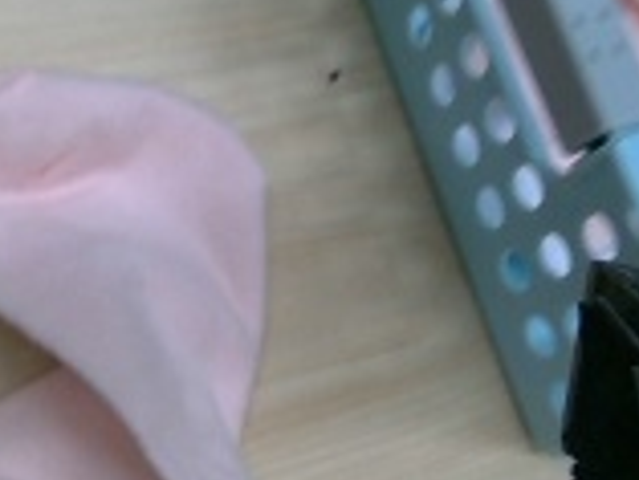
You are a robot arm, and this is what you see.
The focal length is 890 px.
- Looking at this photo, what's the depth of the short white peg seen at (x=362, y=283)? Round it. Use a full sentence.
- I'd need a view that shows the short white peg, and this one doesn't.
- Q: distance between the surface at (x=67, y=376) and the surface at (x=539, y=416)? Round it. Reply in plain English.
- Straight-line distance, the surface at (x=67, y=376) to the surface at (x=539, y=416): 4 inches.
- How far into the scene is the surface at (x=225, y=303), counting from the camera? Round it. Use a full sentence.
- The camera is separated from the surface at (x=225, y=303) by 8 inches.
